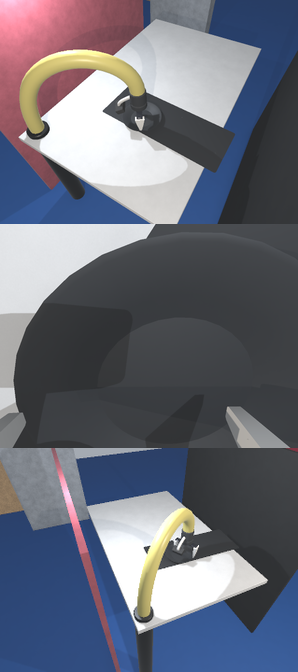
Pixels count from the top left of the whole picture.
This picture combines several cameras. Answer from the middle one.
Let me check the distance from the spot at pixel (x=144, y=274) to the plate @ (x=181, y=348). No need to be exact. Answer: 5cm
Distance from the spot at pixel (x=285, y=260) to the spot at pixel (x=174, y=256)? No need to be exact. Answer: 4cm
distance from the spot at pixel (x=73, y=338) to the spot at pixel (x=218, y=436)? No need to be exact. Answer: 12cm
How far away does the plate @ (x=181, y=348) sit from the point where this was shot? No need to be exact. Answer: 11cm
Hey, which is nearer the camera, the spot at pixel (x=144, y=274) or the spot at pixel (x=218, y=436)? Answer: the spot at pixel (x=144, y=274)
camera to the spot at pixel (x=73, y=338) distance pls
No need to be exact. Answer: 9cm
